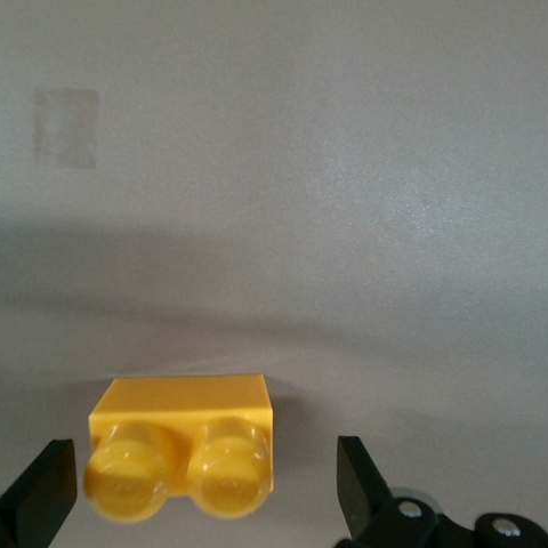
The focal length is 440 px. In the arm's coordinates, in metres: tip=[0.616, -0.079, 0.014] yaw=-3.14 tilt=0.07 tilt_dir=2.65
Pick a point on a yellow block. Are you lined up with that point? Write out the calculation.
Yellow block: at (182, 449)
Going straight down, the gripper lands at: (208, 446)
Error right in the picture ≈ -0.009 m
Error up in the picture ≈ 0.008 m
Picture right, in the arm's axes = (cos(yaw), sin(yaw)) = (cos(-3.14), sin(-3.14)) = (-1.000, -0.002)
Picture up, in the arm's axes = (-sin(yaw), cos(yaw)) = (0.002, -1.000)
Move = error right × picture right + error up × picture up = -0.009 × (-1.000, -0.002) + 0.008 × (0.002, -1.000) = (0.009, -0.008) m
Target = tip + move = (0.616, -0.079) + (0.009, -0.008) = (0.625, -0.087) m
Length of the move = √(0.009² + (-0.008)²) = 0.012 m
Lined up (within 0.02 m)? 0.012 < 0.02, so yes
